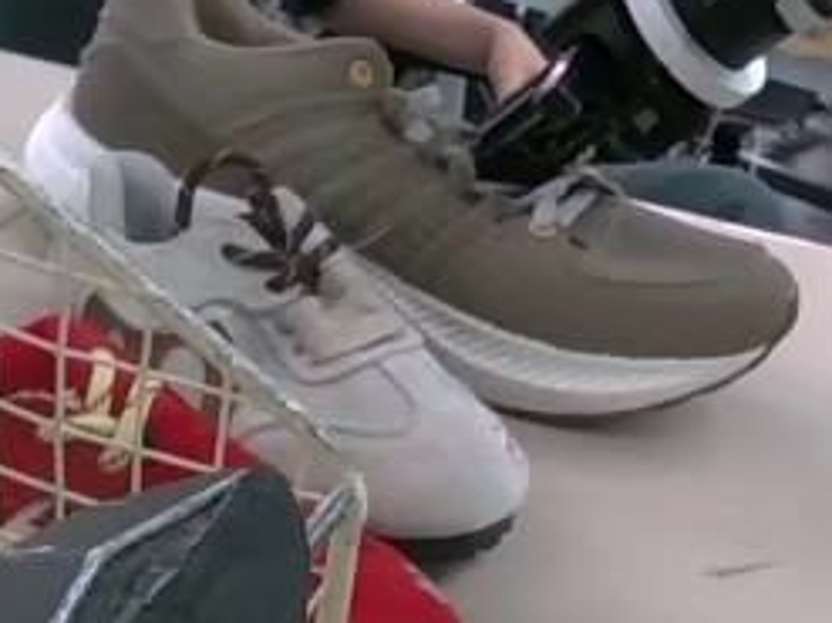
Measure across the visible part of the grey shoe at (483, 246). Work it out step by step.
Actual size ≈ 23.2 cm
Opposite edges: (99, 34), (730, 383)
Size in pixels = √((730 - 99)² + (383 - 34)²) = 721 px
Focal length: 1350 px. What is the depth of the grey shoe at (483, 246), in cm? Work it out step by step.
Distance from the camera = focal length × actual size / size in pixels = 1350 × 23.2 / 721 = 43.4 cm
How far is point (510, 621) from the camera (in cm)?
35.3
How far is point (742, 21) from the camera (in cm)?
42.4
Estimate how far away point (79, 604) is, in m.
0.069
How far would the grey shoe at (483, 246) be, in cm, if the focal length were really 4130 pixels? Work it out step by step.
Distance from the camera = focal length × actual size / size in pixels = 4130 × 23.2 / 721 = 132.9 cm
